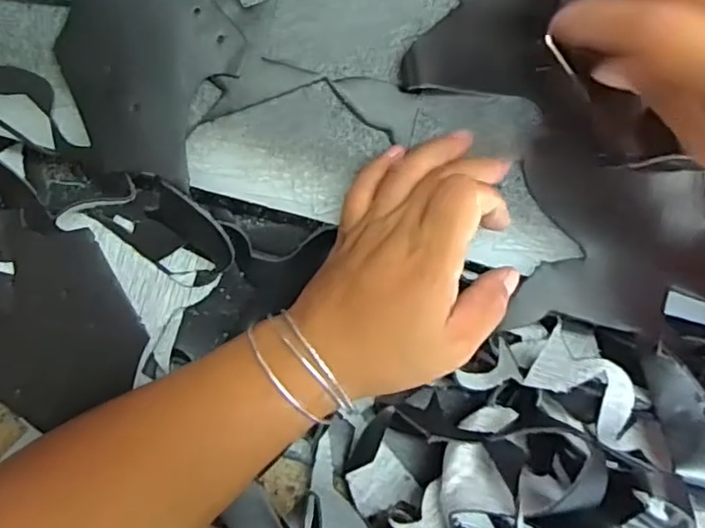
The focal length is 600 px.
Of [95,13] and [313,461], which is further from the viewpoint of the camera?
[313,461]

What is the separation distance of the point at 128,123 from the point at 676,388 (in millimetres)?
330

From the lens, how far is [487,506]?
0.340 m

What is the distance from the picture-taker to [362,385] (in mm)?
299

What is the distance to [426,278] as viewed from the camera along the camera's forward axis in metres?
0.292

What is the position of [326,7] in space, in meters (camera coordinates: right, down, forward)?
(-0.015, -0.145, 0.329)

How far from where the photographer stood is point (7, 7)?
0.967 ft

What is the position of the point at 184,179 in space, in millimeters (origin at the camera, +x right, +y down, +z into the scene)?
(-94, -47, 321)

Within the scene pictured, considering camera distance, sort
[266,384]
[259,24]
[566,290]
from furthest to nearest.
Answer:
[566,290], [259,24], [266,384]

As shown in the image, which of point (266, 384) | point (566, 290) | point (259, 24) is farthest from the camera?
point (566, 290)

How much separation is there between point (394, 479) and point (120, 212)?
0.229m

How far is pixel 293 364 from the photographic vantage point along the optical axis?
0.952 feet

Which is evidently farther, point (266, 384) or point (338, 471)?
point (338, 471)

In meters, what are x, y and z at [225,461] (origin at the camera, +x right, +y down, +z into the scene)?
(-0.062, 0.093, 0.285)

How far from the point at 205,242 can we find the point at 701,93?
246 millimetres

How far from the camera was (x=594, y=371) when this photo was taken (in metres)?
0.350

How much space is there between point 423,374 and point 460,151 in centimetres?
11.9

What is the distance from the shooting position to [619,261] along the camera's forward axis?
1.196ft

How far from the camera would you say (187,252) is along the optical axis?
0.361 metres

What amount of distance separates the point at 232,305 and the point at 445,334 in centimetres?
13.6

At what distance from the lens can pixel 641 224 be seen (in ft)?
1.203

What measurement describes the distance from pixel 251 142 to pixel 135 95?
0.229 feet
